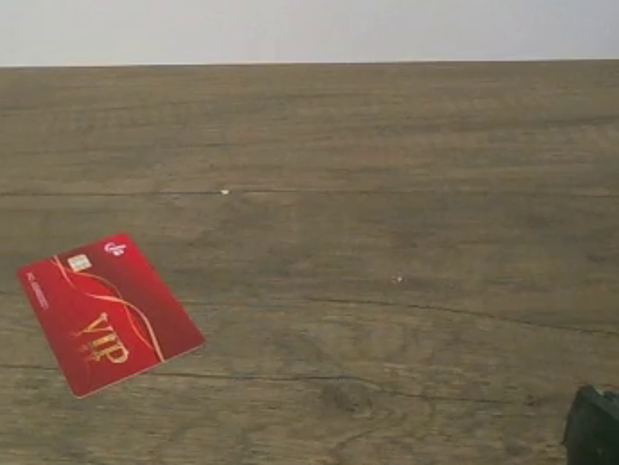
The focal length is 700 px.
**Question:** Work out how far the spot at pixel (429, 338) is from the camera's viewpoint. A rough figure will do.
**Answer:** Around 284 millimeters.

**Question:** Tell me how far into the scene the spot at pixel (544, 324) sits, measured from the camera. A rough figure will do.
**Answer:** Around 292 millimeters.

**Question:** Looking at this photo, what's the depth of the spot at pixel (119, 185)? A rough figure will do.
**Answer:** Around 364 millimeters.

**Question:** Which has more distance from the camera: the spot at pixel (609, 200) or the spot at pixel (318, 354)?
**Answer:** The spot at pixel (609, 200).

